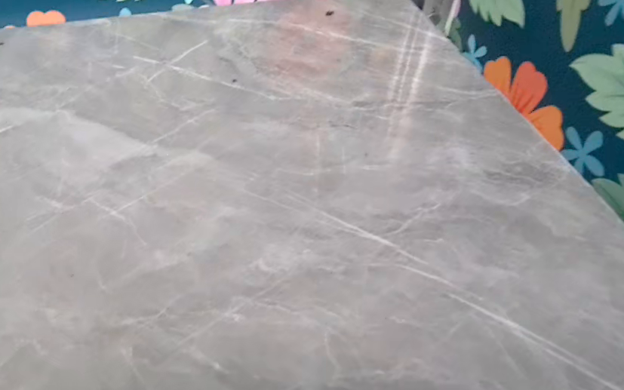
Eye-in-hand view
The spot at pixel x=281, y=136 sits 31.2 cm from the camera.
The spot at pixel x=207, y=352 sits 20.7 cm from the camera.
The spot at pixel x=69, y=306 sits 20.8 cm from the camera.
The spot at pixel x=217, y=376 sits 20.0 cm from the camera.
